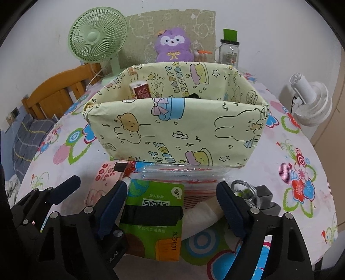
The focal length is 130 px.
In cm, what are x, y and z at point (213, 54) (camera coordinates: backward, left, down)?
(-44.9, -18.3, -40.2)

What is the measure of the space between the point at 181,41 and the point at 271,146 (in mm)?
461

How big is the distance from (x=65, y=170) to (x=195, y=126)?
0.240 m

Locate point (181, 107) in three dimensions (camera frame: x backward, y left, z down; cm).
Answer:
(-10.5, -0.8, -3.3)

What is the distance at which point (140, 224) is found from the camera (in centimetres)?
9.0

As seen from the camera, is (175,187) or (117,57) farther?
(117,57)

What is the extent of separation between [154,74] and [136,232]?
24.4 centimetres

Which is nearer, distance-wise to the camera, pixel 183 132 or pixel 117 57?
pixel 183 132

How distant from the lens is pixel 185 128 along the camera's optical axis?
0.402 ft

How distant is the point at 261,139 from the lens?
198 mm

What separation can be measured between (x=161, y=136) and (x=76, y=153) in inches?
7.64

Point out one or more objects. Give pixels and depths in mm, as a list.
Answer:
- green tissue pack [154, 217]: 97 mm
- patterned box [172, 129]: 125 mm

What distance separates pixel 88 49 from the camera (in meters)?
0.272

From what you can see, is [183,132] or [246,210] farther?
[183,132]

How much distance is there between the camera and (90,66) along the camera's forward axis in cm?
47.5

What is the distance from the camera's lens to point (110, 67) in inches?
20.81

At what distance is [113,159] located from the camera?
0.192 meters

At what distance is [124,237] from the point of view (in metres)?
0.073
